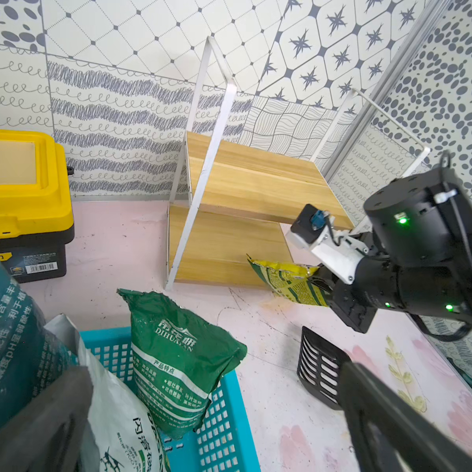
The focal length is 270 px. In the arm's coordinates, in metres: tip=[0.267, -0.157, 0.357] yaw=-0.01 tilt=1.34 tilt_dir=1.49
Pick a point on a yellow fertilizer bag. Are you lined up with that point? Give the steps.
Yellow fertilizer bag: at (287, 280)
Spot straight below the gripper: below the image
Gap right in the image: about 0.166 m
Gap up in the image: about 0.226 m
Image right, in the arm's axes = (cos(yaw), sin(yaw)) = (cos(-0.01), sin(-0.01)) = (1.000, -0.010)
Image up, in the arm's axes = (-sin(yaw), cos(yaw)) = (0.010, 1.000)
Move = gap right * image right + gap up * image up = 0.166 * (1.000, -0.010) + 0.226 * (0.010, 1.000) = (0.168, 0.224) m
New position = tip + move = (0.267, -0.157) + (0.168, 0.224) = (0.435, 0.067) m
Length of the move = sqrt(0.168^2 + 0.224^2) = 0.280 m
Lined up (within 0.02 m)? 0.280 >= 0.02, so no
